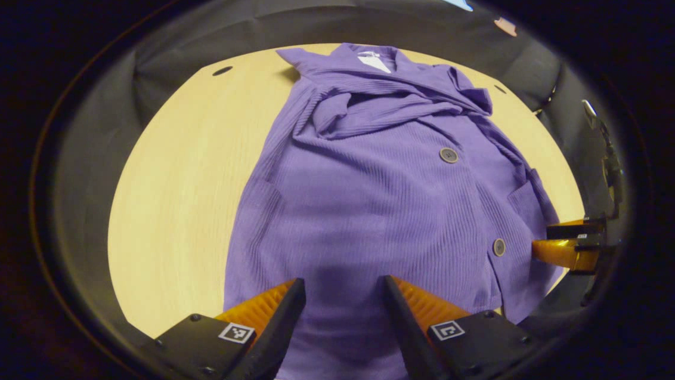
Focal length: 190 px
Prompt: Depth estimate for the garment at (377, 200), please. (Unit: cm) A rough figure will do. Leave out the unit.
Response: 16

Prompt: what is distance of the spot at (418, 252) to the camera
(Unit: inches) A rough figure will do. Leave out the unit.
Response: 5

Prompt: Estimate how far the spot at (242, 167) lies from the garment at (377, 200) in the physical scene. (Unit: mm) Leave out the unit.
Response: 146

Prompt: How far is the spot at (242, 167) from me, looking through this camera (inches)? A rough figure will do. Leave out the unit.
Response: 7

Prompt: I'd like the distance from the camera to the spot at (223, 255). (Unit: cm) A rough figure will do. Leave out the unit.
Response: 14

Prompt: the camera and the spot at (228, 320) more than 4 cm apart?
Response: yes

